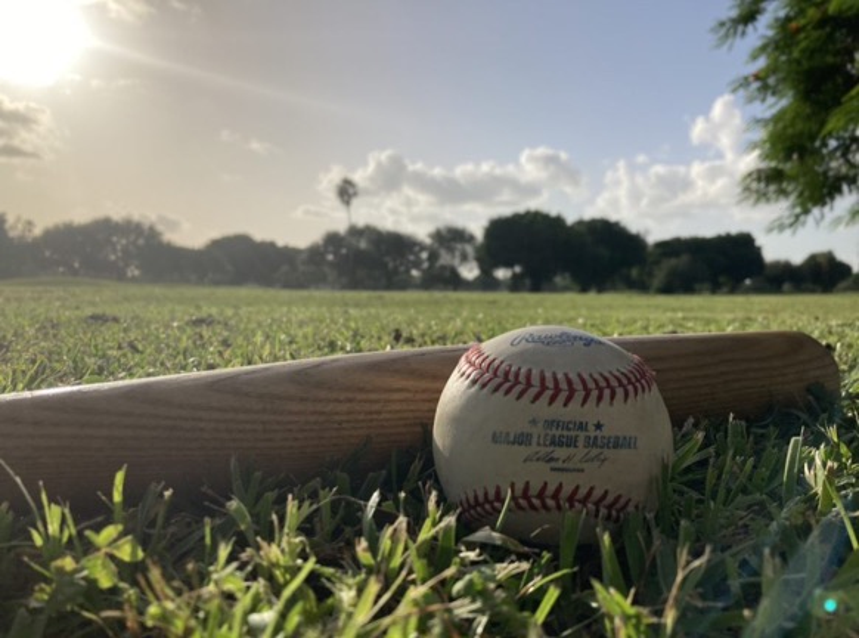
Query: how wide the baseball near x=551, y=433 is in meters?
Result: roughly 0.073 m
Query: Tell me the distance from the viewpoint to the baseball near x=551, y=433. Report lengths in meters.
Result: roughly 0.336 m
